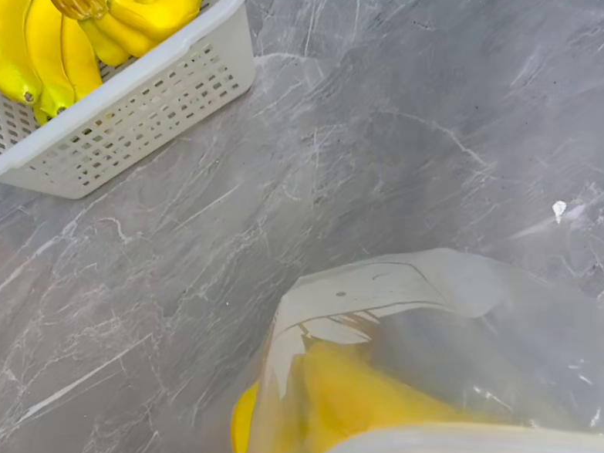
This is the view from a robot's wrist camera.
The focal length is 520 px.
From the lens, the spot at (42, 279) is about 17.4in away.
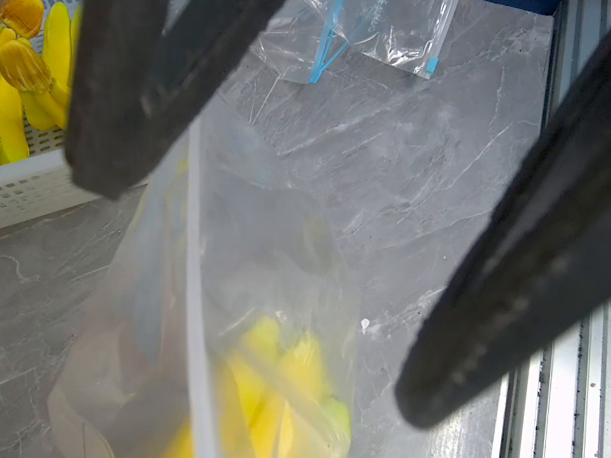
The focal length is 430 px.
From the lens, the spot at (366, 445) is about 13.2in away.
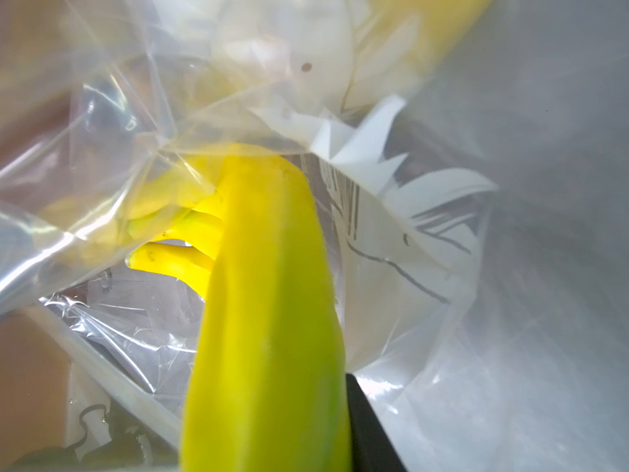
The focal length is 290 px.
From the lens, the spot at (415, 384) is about 7.4in away.
